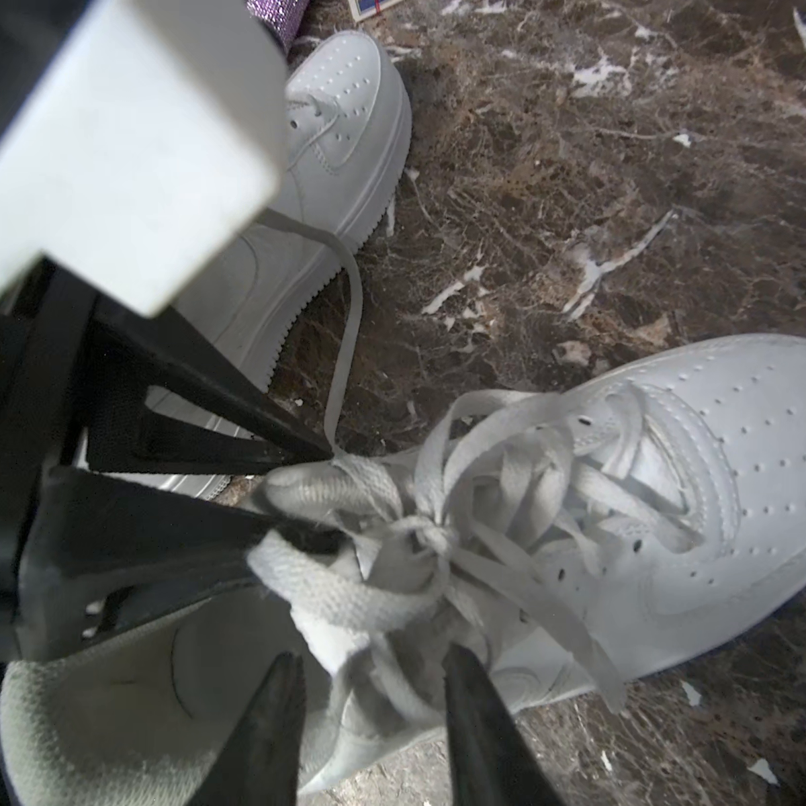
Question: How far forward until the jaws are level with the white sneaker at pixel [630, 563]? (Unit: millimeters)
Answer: Roughly 44 mm

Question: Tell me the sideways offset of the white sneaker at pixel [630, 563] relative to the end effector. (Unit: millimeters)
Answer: 81 mm to the right

